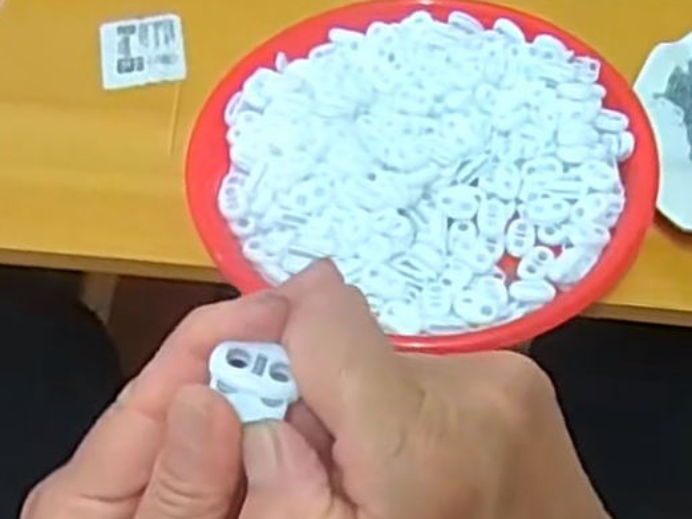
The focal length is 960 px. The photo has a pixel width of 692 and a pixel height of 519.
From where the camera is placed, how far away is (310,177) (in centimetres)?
48.8

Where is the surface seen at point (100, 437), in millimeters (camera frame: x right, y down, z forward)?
(-58, 42, 233)

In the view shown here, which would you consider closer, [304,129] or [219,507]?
[219,507]

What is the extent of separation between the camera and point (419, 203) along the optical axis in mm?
485

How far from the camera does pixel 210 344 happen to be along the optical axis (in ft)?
0.732

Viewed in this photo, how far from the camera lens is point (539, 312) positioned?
44.6 centimetres

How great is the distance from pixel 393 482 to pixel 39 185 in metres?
0.408

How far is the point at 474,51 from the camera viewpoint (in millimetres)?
522

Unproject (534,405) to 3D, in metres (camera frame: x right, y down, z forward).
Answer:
(0.044, 0.034, 0.221)

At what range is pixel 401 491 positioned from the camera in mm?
202

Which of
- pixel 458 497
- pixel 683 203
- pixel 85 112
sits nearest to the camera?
pixel 458 497

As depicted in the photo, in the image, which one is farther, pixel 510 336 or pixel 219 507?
pixel 510 336

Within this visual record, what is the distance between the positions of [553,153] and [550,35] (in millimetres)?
83

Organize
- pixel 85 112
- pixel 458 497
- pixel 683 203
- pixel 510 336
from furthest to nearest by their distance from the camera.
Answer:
pixel 85 112
pixel 683 203
pixel 510 336
pixel 458 497

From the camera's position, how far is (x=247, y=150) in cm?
50.5

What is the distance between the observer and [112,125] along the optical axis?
0.574 metres

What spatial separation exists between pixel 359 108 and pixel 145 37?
16.2cm

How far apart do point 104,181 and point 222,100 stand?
0.093 metres

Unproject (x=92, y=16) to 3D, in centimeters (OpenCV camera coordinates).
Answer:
(-15.8, -15.2, 63.5)

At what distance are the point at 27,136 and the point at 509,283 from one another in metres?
0.287

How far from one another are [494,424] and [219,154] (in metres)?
0.325

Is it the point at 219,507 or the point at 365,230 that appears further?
the point at 365,230

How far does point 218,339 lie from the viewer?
22.3 cm
